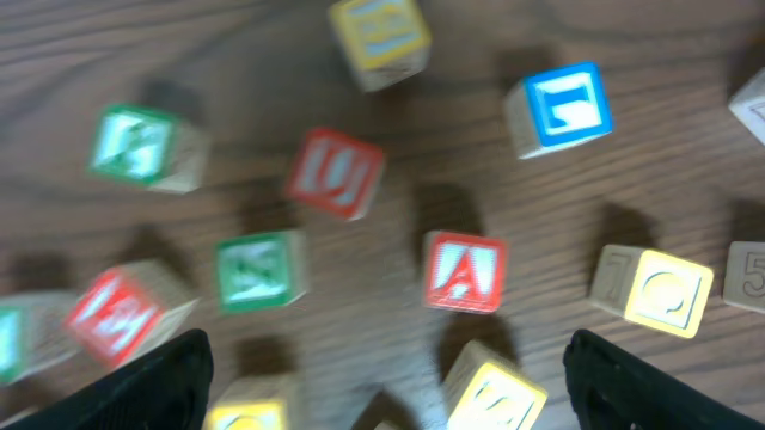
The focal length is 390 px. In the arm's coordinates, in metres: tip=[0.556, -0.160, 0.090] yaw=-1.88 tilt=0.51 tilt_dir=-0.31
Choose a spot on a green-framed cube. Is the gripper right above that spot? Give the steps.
Green-framed cube: pixel (261, 258)
Spot straight below the gripper: (382, 296)
Error right in the picture ~ -0.049 m
Error up in the picture ~ 0.020 m
Picture right, in the arm's axes = (cos(yaw), sin(yaw)) = (cos(-1.88), sin(-1.88)) = (-0.304, -0.953)
Picture up, in the arm's axes = (-sin(yaw), cos(yaw)) = (0.953, -0.304)
Move = error right * picture right + error up * picture up = -0.049 * (-0.304, -0.953) + 0.020 * (0.953, -0.304) = (0.034, 0.041) m
New position = tip + move = (0.556, -0.160) + (0.034, 0.041) = (0.590, -0.119) m
Length of the move = sqrt(0.034**2 + 0.041**2) = 0.053 m
Lined up (within 0.02 m)? 0.053 >= 0.02, so no
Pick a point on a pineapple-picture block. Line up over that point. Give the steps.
Pineapple-picture block: pixel (150, 148)
Spot straight below the gripper: (382, 296)
Error right in the picture ~ -0.096 m
Error up in the picture ~ 0.064 m
Picture right, in the arm's axes = (cos(yaw), sin(yaw)) = (cos(-1.88), sin(-1.88)) = (-0.304, -0.953)
Picture up, in the arm's axes = (-sin(yaw), cos(yaw)) = (0.953, -0.304)
Move = error right * picture right + error up * picture up = -0.096 * (-0.304, -0.953) + 0.064 * (0.953, -0.304) = (0.090, 0.072) m
New position = tip + move = (0.556, -0.160) + (0.090, 0.072) = (0.646, -0.088) m
Length of the move = sqrt(0.090**2 + 0.072**2) = 0.115 m
Lined up before moving (within 0.02 m)? 0.115 >= 0.02, so no
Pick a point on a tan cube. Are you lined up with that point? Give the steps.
Tan cube: pixel (745, 275)
Spot straight below the gripper: (382, 296)
Error right in the picture ~ 0.163 m
Error up in the picture ~ 0.012 m
Picture right, in the arm's axes = (cos(yaw), sin(yaw)) = (cos(-1.88), sin(-1.88)) = (-0.304, -0.953)
Picture up, in the arm's axes = (-sin(yaw), cos(yaw)) = (0.953, -0.304)
Move = error right * picture right + error up * picture up = 0.163 * (-0.304, -0.953) + 0.012 * (0.953, -0.304) = (-0.038, -0.159) m
New position = tip + move = (0.556, -0.160) + (-0.038, -0.159) = (0.518, -0.319) m
Length of the move = sqrt((-0.038)**2 + (-0.159)**2) = 0.163 m
Lined up (within 0.02 m)? 0.163 >= 0.02, so no
